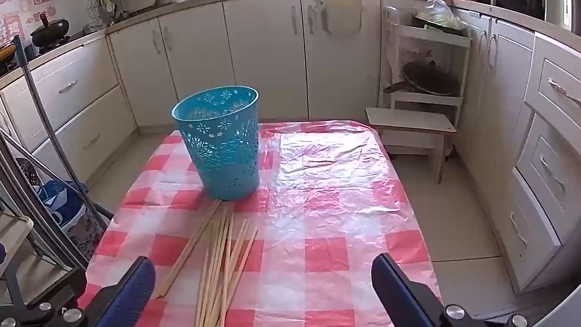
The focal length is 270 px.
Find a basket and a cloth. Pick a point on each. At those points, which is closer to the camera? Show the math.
Basket: at (217, 120), depth ~ 34.0 cm
Cloth: at (306, 317), depth ~ 27.1 cm
Depths: 27.1 < 34.0
Closer to the camera: cloth
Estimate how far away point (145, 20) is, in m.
1.142
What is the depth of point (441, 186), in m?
0.966
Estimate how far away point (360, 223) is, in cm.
36.9
